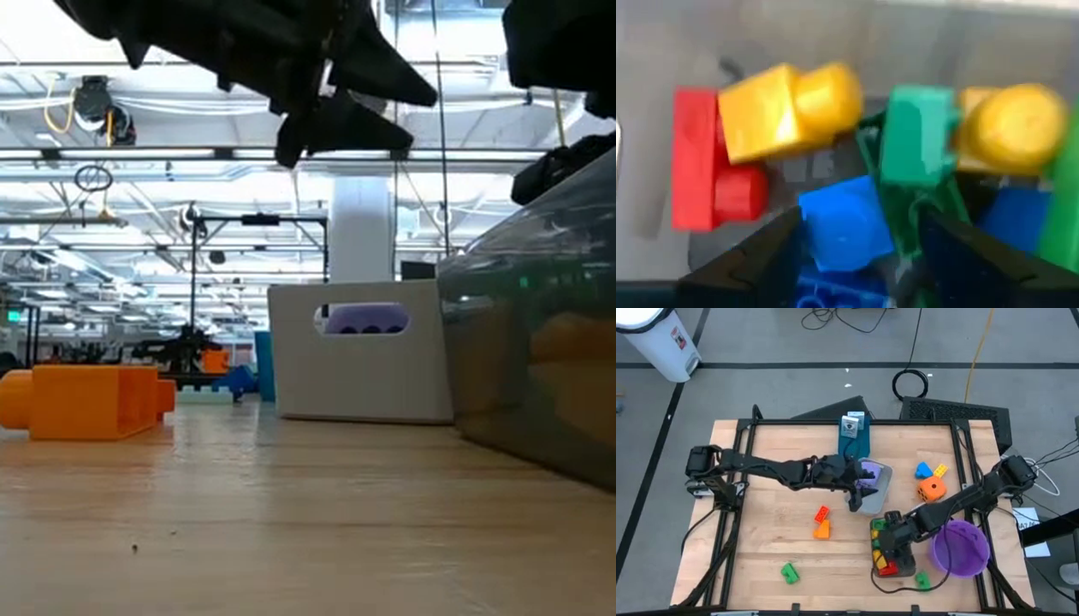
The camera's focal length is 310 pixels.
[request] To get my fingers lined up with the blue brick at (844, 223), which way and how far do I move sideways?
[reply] Compared with the fingertips, the blue brick at (844, 223) sits off to the side by 6 millimetres left.
